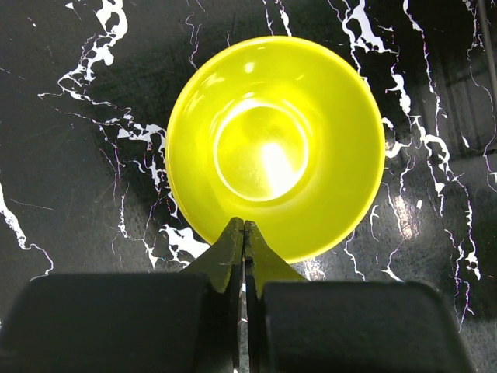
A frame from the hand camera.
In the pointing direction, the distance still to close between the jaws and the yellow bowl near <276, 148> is 6 cm.
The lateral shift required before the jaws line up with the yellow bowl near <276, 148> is 2 cm right.
